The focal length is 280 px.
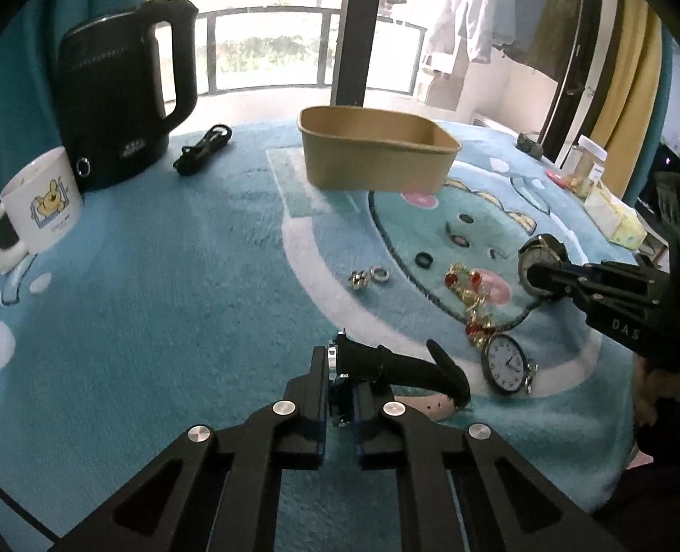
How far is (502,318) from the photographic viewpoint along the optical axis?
0.170 meters

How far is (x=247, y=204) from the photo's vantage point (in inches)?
8.83

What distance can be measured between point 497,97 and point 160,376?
2.725 m

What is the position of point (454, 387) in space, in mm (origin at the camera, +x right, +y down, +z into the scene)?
(52, 50, 111)

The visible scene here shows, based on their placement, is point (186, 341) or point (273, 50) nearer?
point (186, 341)

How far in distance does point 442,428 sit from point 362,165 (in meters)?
0.217

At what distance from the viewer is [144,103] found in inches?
8.28

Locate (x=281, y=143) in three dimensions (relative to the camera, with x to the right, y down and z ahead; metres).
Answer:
(-0.074, -0.169, 0.321)

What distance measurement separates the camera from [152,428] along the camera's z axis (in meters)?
0.099

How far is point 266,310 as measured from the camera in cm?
15.7

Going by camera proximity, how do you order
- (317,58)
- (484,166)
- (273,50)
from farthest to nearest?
(317,58)
(273,50)
(484,166)

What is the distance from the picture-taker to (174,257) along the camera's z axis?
0.175m

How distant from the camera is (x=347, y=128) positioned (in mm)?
298

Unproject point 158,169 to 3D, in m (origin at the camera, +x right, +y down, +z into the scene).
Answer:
(-0.214, -0.128, 0.261)

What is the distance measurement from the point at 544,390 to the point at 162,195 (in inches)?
14.01

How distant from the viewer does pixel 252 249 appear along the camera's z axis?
0.189 metres

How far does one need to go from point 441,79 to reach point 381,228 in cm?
211.8

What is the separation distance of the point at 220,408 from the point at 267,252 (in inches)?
4.31

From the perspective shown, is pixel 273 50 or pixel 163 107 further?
pixel 273 50

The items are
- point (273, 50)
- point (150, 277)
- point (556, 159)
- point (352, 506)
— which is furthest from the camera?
point (273, 50)

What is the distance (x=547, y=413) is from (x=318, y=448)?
15.3 centimetres

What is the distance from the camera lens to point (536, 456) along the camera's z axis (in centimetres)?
10.4

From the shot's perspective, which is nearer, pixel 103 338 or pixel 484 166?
pixel 103 338
